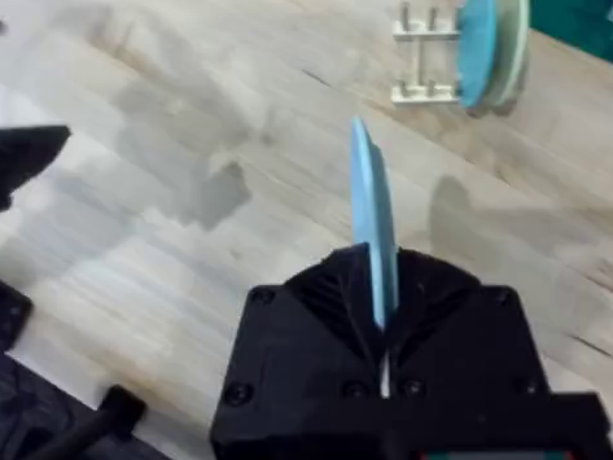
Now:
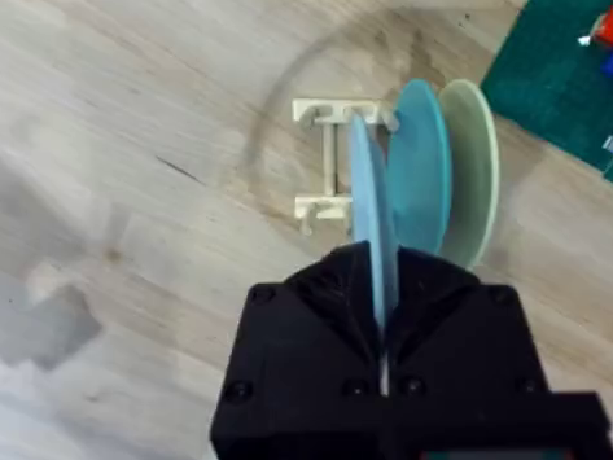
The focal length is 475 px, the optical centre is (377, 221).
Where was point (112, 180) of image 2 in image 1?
[272, 86]
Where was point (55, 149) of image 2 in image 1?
[240, 67]
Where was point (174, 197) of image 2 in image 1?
[310, 97]
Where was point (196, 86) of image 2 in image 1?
[331, 22]
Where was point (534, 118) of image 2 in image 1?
[561, 29]
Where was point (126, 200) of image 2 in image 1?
[279, 99]
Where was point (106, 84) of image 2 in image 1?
[277, 25]
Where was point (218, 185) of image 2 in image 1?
[340, 87]
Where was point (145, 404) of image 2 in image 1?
[274, 262]
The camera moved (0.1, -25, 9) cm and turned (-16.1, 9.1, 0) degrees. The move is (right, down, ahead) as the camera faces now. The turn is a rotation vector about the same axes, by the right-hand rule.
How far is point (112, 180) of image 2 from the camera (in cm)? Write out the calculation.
Match in image 1: (272, 86)
Lens distortion: small
Corrected for the turn = (272, 86) rotated by (16.1, -9.1, 0) degrees = (168, -89)
Disparity in y = -89 - 180 = -269 px
Pixels from centre = -89 - 221 = -310 px
Depth = (focal length * move down - pixels from centre * move ahead) / disparity = (475 * (-25) - (-310) * 9) / (-269) = (-11875 - (-2790)) / (-269) = -9085 / (-269) = 33.8 cm
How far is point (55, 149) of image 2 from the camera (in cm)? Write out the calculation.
Match in image 1: (240, 67)
Lens distortion: small
Corrected for the turn = (240, 67) rotated by (16.1, -9.1, 0) degrees = (124, -118)
Disparity in y = -118 - 149 = -267 px
Pixels from centre = -118 - 221 = -339 px
Depth = (focal length * move down - pixels from centre * move ahead) / disparity = (475 * (-25) - (-339) * 9) / (-267) = (-11875 - (-3051)) / (-267) = -8824 / (-267) = 33.0 cm
